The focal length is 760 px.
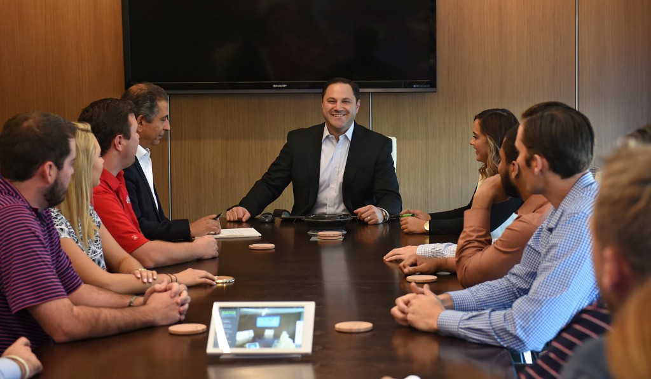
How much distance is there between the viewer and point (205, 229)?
11.6 ft

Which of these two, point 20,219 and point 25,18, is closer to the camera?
point 20,219

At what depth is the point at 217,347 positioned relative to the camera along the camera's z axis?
167cm

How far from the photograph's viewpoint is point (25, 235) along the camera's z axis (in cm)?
178

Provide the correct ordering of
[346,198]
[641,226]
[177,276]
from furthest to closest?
[346,198]
[177,276]
[641,226]

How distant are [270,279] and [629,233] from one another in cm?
170

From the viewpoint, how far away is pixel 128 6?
577 cm

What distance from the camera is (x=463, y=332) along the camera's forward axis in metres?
1.79

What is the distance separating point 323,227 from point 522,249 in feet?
5.22

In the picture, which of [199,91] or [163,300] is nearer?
[163,300]

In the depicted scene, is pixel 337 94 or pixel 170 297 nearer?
pixel 170 297

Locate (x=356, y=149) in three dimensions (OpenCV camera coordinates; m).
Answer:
(0.20, -0.25, 4.73)

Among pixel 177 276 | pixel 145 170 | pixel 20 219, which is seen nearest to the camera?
pixel 20 219

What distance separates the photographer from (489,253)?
2262 mm

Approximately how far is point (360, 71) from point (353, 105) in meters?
0.95

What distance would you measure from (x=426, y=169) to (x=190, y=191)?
6.11ft

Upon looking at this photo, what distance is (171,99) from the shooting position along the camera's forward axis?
5.88m

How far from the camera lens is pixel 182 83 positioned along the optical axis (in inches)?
227

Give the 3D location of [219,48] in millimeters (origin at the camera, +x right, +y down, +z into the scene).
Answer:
(-807, -1071, 5758)

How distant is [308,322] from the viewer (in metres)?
1.72

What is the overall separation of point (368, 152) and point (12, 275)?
124 inches

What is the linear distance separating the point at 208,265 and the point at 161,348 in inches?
42.3

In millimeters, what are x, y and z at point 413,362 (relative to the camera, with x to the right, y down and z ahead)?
(189, 370, 1630)
